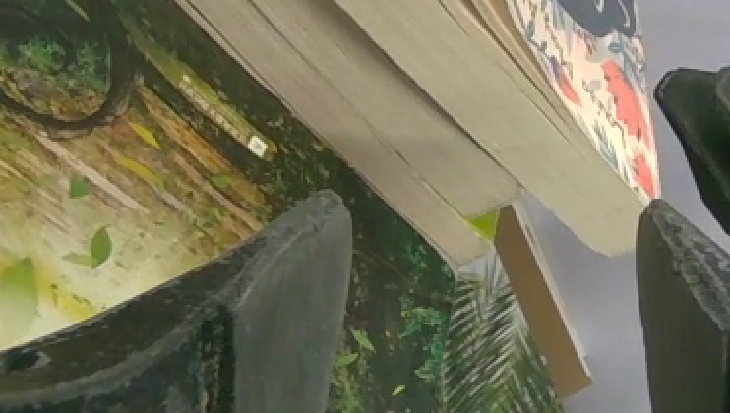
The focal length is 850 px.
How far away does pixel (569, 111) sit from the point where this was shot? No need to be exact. 203mm
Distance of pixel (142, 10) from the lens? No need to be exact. 184mm
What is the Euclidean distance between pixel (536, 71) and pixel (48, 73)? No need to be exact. 101mm
